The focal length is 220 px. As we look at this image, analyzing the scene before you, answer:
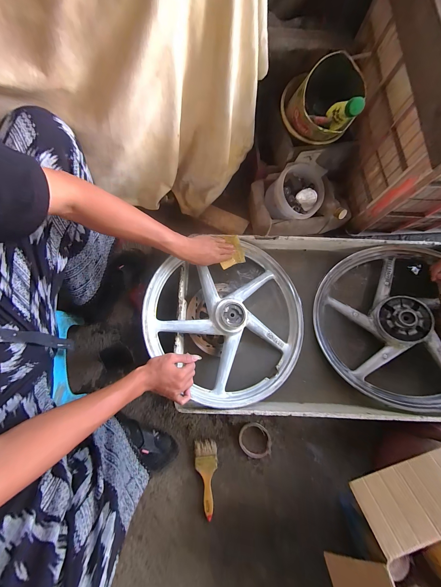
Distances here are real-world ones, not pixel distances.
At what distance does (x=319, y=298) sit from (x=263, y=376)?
0.981ft

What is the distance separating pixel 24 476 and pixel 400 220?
40.30 inches

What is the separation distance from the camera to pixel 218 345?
63.3cm

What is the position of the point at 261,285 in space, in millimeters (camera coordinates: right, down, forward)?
(123, -23, 662)

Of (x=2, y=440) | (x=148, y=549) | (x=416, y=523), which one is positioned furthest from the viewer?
(x=148, y=549)

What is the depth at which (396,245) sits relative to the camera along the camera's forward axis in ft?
2.163

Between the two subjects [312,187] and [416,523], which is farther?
[312,187]

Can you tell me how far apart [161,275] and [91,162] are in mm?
300

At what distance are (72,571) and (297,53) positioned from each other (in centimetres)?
106.2

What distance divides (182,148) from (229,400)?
0.700 metres

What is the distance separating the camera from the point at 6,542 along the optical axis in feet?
0.820

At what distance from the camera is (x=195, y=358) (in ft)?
1.696

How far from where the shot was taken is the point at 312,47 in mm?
554

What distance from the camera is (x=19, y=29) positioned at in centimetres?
34.4

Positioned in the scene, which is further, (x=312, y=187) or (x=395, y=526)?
(x=312, y=187)

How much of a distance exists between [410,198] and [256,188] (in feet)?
1.370

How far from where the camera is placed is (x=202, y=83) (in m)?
0.473

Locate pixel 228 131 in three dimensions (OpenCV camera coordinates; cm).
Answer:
(1.9, -39.6, 54.3)

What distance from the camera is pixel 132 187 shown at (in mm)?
605

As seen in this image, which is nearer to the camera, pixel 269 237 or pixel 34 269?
pixel 34 269

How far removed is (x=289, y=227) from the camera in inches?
28.05

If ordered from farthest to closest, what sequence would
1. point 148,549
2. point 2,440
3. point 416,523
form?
point 148,549 > point 416,523 > point 2,440

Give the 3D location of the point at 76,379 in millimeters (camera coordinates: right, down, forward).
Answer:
(-421, 251, 647)
